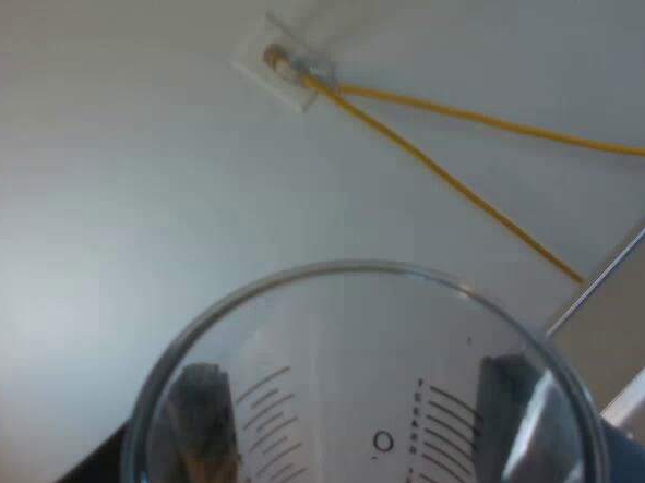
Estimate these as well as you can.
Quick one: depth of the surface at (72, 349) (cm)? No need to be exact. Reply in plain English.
The camera sees the surface at (72, 349) at a depth of 101 cm.
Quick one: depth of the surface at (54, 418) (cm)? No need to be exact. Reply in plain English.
The camera sees the surface at (54, 418) at a depth of 104 cm.
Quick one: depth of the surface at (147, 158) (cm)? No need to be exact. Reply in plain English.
The camera sees the surface at (147, 158) at a depth of 94 cm.
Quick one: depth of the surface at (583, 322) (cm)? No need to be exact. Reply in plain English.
The camera sees the surface at (583, 322) at a depth of 33 cm.
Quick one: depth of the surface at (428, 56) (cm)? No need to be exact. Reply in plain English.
The camera sees the surface at (428, 56) at a depth of 93 cm.
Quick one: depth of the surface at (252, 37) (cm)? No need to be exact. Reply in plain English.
The camera sees the surface at (252, 37) at a depth of 90 cm.
